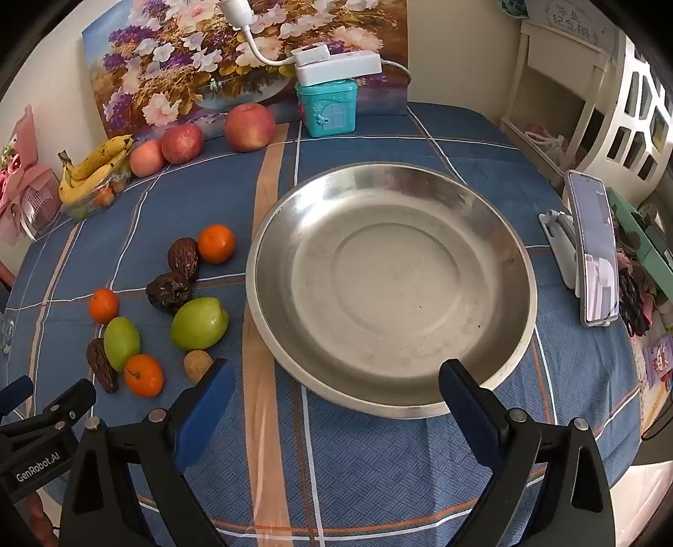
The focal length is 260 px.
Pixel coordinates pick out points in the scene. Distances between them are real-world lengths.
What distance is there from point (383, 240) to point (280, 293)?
0.104 metres

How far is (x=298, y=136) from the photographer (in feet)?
1.099

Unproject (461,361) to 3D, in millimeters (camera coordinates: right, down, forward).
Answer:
(93, 53, 170)

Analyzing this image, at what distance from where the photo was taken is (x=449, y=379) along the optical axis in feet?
0.301

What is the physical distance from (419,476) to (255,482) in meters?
0.110

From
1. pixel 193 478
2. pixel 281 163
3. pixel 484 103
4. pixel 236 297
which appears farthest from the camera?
pixel 484 103

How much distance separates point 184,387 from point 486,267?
277 millimetres

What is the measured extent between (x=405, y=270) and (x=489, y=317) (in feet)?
0.272

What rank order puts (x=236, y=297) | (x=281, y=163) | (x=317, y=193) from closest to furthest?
1. (x=236, y=297)
2. (x=317, y=193)
3. (x=281, y=163)

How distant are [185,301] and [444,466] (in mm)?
236

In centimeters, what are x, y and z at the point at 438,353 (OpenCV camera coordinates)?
(7.5, 4.7, 17.5)

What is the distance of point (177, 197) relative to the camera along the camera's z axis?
28.1 cm

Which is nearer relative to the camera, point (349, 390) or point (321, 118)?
point (349, 390)

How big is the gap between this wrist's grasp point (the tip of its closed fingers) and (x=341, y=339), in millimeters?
55

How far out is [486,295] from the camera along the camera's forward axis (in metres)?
0.194

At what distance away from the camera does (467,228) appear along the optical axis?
22.2 centimetres

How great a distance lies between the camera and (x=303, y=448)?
5.80 inches

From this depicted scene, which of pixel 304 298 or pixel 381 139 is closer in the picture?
pixel 304 298

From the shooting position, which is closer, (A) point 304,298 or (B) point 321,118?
(A) point 304,298

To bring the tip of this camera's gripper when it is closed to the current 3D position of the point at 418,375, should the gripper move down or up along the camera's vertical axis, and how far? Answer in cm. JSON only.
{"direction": "down", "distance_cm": 2.4}

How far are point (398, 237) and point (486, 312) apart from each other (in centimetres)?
10.3

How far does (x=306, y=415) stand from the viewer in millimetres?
159

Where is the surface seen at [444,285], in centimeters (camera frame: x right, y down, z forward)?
(9.1, -0.3, 20.3)

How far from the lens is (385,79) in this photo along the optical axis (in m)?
0.313

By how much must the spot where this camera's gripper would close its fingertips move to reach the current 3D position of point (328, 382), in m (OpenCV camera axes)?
(-0.005, 0.019, 0.017)

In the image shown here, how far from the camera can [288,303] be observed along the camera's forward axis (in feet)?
0.636

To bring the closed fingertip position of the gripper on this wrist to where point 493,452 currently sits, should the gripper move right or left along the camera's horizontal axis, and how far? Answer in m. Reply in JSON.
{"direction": "right", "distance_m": 0.046}
